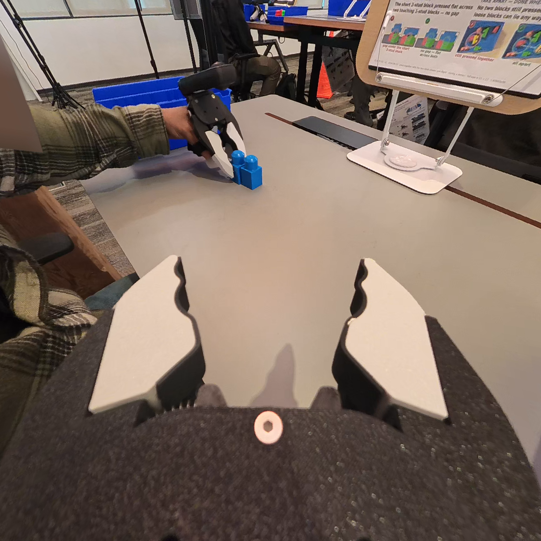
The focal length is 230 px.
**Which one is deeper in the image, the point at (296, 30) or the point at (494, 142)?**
point at (296, 30)

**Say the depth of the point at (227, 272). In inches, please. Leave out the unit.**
13.2

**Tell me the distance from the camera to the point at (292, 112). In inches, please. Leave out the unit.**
30.6

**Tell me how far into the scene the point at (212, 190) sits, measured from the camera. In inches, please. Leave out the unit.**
18.5

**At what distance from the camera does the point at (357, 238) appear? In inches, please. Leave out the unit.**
15.1

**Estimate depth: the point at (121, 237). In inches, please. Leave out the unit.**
14.9

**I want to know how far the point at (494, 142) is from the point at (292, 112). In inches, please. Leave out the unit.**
31.9

